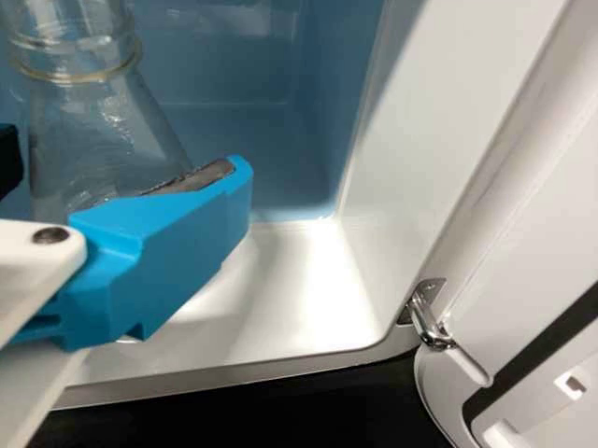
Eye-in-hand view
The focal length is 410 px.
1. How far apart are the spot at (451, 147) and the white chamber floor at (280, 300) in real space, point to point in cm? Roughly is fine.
11
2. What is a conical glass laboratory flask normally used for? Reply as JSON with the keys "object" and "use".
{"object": "conical glass laboratory flask", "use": "holding, mixing or heating liquids"}
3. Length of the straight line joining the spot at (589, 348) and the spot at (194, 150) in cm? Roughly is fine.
24
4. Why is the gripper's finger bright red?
The gripper's finger isn't red; it is bright blue.
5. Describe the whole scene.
A gripper is reaching into an open white compartment with a bluish back wall, where a clear glass vessel stands on the left. On the right, a white door hangs open beside a shiny metal hinge or latch piece. The area below the compartment's front edge is dark.
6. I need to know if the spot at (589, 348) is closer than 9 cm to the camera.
Nope
